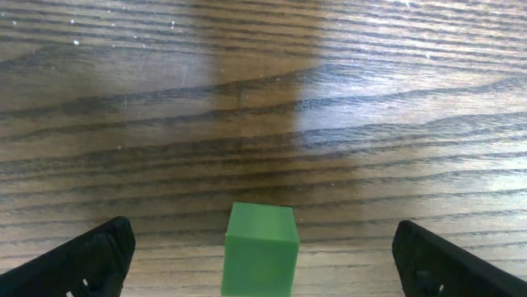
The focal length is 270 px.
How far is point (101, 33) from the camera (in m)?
0.102
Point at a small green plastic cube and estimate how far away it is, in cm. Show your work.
Location: (262, 242)
Edge pixels: (226, 248), (297, 254)
Apparent size = sqrt((297 - 226)^2 + (254 - 248)^2) = 71 px
Actual size: about 2.5 cm
Distance = focal length * actual size / apparent size = 270 * 2.5 / 71 = 9.5 cm
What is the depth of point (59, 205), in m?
0.117
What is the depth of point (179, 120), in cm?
11.0
